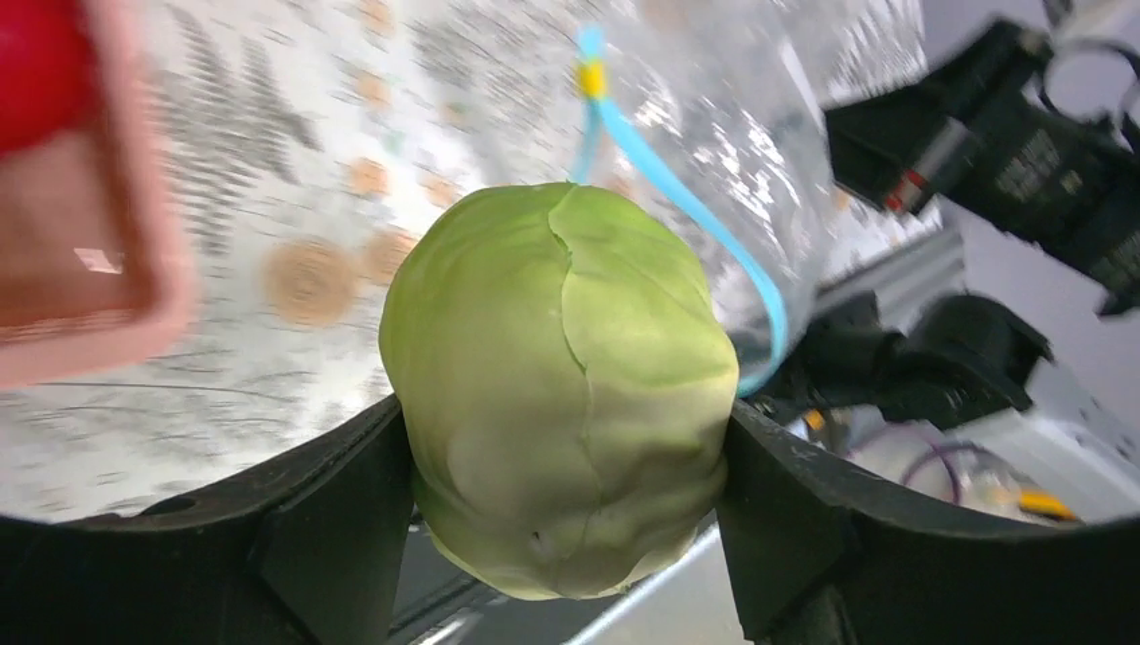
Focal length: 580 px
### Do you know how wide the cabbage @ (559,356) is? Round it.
7 cm.

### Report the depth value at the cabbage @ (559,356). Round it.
10 cm.

